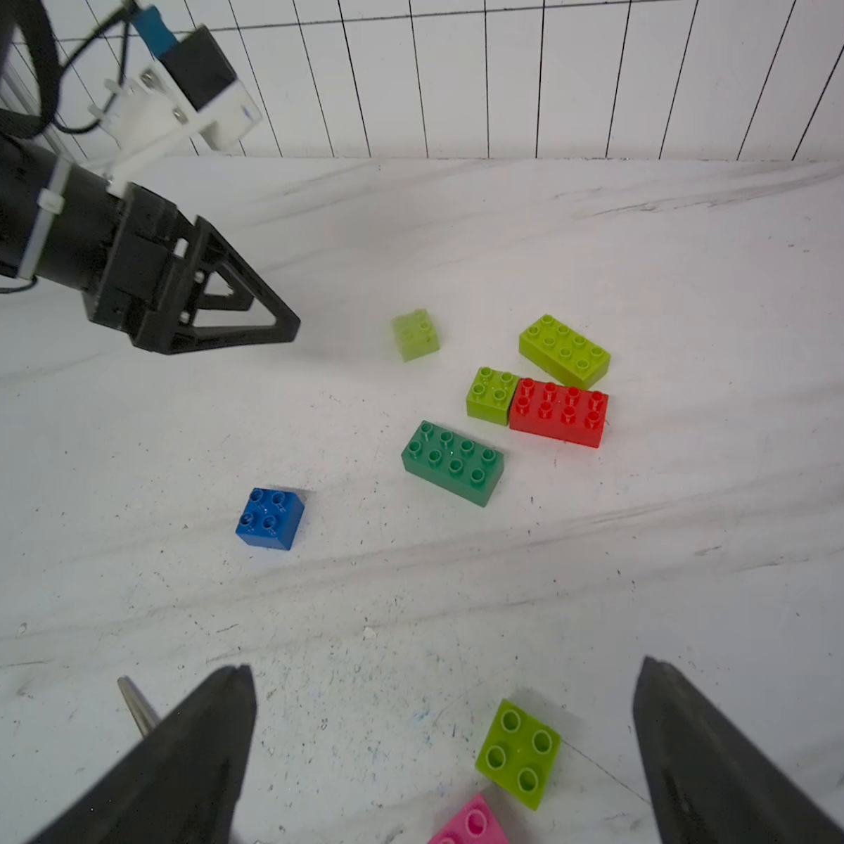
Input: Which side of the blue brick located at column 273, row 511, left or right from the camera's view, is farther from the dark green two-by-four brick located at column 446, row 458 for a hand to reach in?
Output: Left.
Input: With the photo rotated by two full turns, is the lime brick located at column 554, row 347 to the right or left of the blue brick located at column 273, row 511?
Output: Right.
